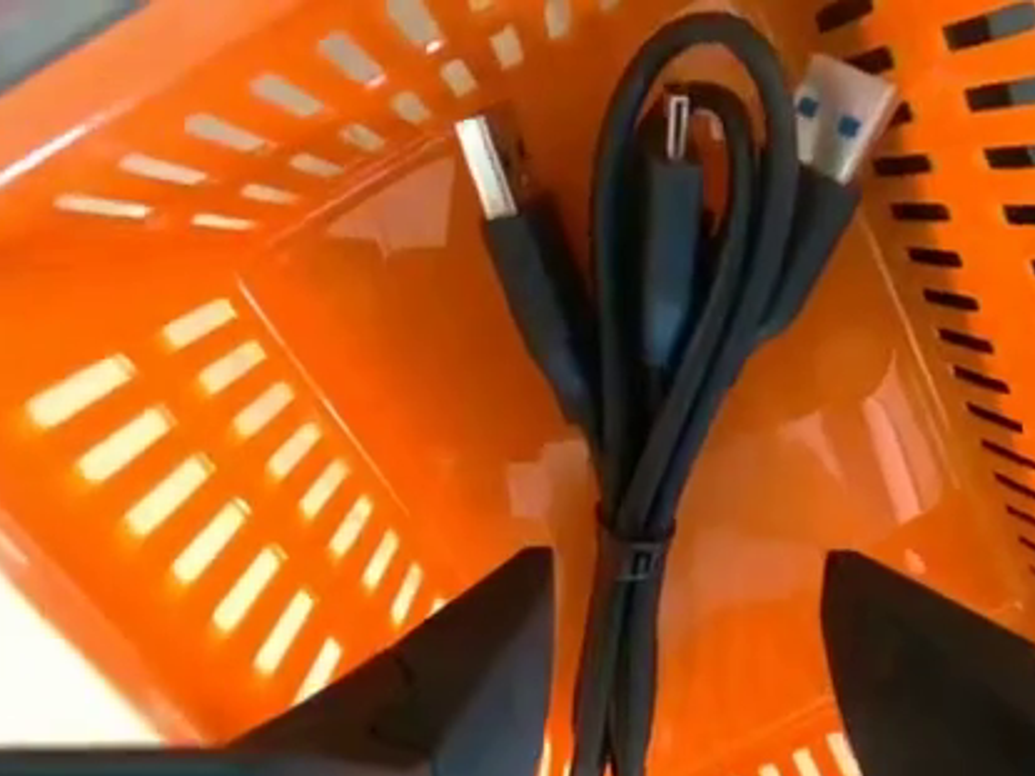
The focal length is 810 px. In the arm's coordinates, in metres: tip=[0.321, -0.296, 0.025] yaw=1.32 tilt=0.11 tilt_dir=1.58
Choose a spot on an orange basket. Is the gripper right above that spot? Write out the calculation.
Orange basket: at (1026, 375)
Going straight down, the gripper lands at: (658, 482)
Error right in the image: about 0.051 m
Error up in the image: about 0.024 m
Image right, in the arm's axes = (cos(yaw), sin(yaw)) = (cos(1.32), sin(1.32)) = (0.248, 0.969)
Image up, in the arm's axes = (-sin(yaw), cos(yaw)) = (-0.969, 0.248)
Move = error right * image right + error up * image up = 0.051 * (0.248, 0.969) + 0.024 * (-0.969, 0.248) = (-0.011, 0.055) m
Target = tip + move = (0.321, -0.296) + (-0.011, 0.055) = (0.310, -0.241) m
Length of the move = sqrt((-0.011)^2 + 0.055^2) = 0.056 m
Lined up (within 0.02 m)? 0.056 >= 0.02, so no
